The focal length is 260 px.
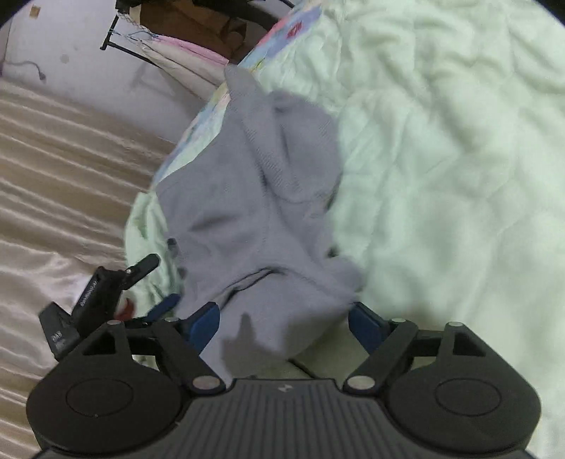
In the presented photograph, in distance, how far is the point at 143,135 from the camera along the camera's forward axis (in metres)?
1.376

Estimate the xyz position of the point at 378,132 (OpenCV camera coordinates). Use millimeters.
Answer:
(73, -88, 184)

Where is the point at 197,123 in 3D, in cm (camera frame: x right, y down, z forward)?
(-25.6, -36.5, 69.8)

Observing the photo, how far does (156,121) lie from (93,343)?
173.2 centimetres

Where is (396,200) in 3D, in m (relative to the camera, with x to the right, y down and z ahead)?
(0.074, -0.030, 0.162)

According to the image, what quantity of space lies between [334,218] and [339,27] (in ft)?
0.754

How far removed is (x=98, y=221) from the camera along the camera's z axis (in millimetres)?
1079

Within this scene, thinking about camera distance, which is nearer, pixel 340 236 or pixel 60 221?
pixel 340 236

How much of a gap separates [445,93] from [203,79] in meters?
0.988

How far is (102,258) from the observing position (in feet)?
3.231

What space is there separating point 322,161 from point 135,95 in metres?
1.577

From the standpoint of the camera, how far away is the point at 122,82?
3.599ft

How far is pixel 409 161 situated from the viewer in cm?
15.9

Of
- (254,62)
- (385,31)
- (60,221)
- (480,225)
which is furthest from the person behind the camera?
(60,221)

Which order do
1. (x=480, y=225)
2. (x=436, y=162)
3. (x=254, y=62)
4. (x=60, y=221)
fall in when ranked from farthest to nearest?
1. (x=60, y=221)
2. (x=254, y=62)
3. (x=436, y=162)
4. (x=480, y=225)

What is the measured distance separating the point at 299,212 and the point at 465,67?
178mm

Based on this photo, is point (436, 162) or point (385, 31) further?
point (385, 31)

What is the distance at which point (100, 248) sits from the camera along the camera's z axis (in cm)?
99.9

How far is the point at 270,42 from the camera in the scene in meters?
0.478

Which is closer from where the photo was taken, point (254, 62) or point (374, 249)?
point (374, 249)

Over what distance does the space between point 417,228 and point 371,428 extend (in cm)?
12.9

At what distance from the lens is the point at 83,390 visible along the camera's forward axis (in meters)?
0.043

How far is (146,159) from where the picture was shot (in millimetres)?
1362
